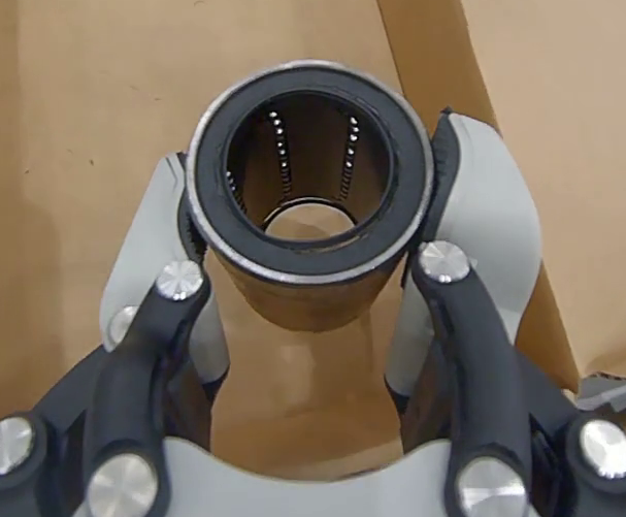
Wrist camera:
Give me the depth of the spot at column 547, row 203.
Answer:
0.16 metres
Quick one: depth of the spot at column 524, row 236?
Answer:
0.10 metres
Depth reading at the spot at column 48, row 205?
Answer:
0.22 metres
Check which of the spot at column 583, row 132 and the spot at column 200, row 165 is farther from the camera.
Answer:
the spot at column 583, row 132
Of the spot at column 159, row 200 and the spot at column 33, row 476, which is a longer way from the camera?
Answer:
the spot at column 159, row 200
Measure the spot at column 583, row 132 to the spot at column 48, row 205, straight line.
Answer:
0.23 metres
